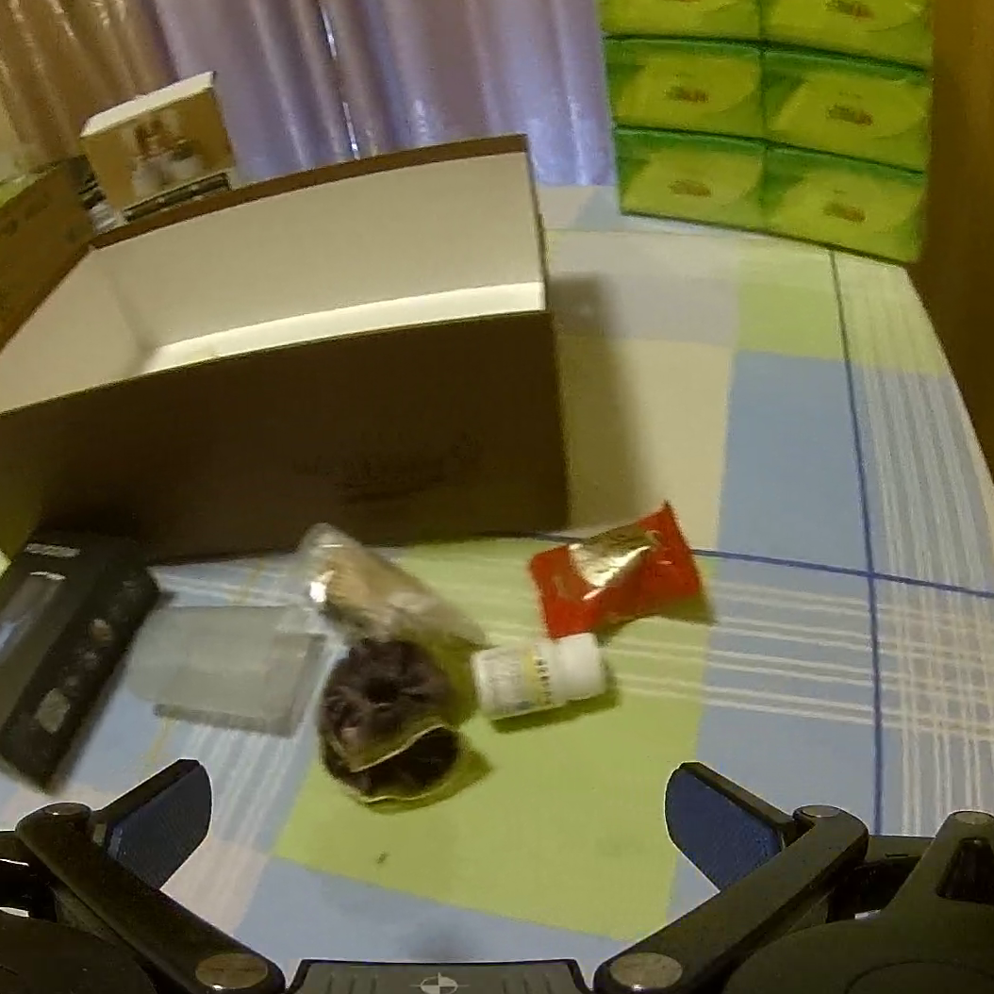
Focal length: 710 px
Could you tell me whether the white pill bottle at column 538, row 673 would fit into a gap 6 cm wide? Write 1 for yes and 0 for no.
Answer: 1
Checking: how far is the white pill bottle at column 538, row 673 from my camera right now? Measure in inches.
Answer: 10.1 in
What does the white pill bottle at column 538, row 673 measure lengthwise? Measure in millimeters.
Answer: 50 mm
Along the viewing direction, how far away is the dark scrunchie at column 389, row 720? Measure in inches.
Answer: 9.6 in
